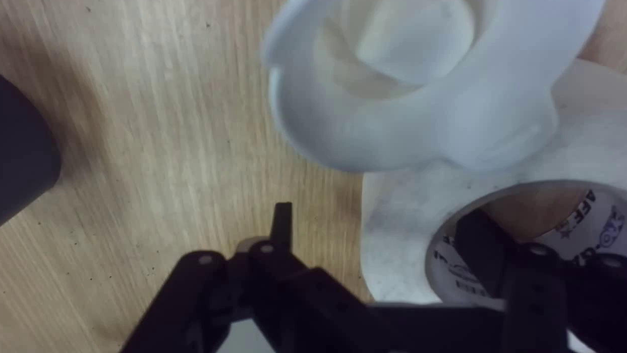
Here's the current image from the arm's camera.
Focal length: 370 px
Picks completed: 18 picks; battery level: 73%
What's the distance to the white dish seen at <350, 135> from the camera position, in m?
0.112
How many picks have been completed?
18 picks
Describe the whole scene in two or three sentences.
The camera looks down on a light wood-grain surface with a smooth, curvy white dish-like object at the top and a white ring-shaped roll at the right with printing inside its core. Part of a dark rounded object shows at the left edge. Black gripper parts reach in from the bottom.
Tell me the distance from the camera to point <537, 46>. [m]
0.090
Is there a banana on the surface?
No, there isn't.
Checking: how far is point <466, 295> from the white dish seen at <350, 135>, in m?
0.109
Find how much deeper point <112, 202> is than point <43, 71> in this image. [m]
0.046
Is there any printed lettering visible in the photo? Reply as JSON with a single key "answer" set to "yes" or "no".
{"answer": "yes"}
